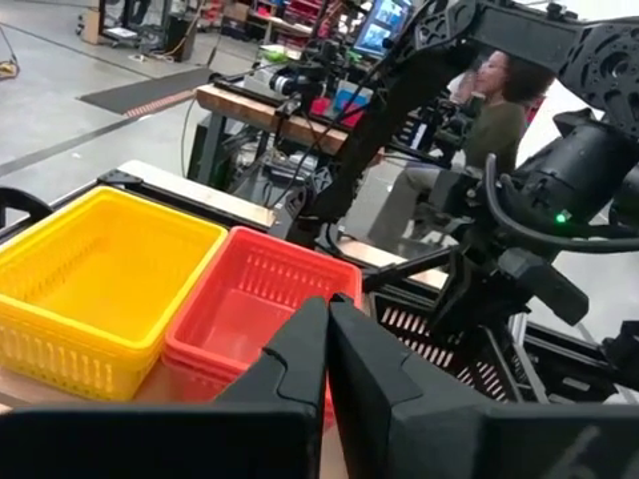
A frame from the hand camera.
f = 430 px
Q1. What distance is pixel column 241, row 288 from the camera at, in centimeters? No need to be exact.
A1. 37 cm

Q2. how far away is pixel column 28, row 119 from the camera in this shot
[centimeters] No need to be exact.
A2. 294 cm

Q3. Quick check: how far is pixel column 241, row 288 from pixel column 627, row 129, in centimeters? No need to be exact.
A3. 35 cm

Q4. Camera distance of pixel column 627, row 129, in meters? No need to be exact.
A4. 0.37 m

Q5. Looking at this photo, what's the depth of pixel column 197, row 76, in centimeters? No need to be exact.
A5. 512 cm

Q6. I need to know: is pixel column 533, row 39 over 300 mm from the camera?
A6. Yep

